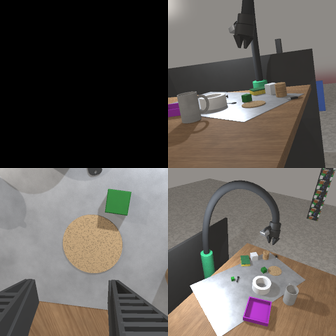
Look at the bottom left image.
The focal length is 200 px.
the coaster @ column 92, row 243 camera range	31.1cm
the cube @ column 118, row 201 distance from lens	25.6cm
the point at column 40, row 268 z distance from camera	35.1cm
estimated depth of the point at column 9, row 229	34.1cm
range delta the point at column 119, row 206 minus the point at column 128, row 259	-5.2cm
